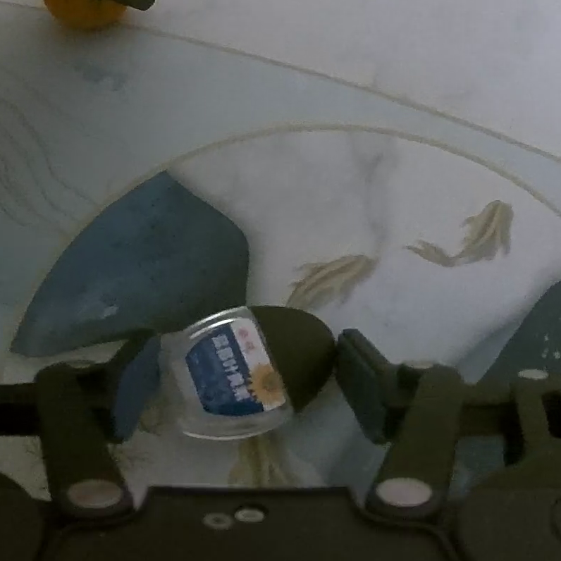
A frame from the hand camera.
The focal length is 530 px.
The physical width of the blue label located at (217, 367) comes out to 16 millimeters.
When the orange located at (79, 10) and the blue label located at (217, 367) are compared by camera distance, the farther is the orange.
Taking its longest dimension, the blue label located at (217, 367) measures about 25 millimeters.
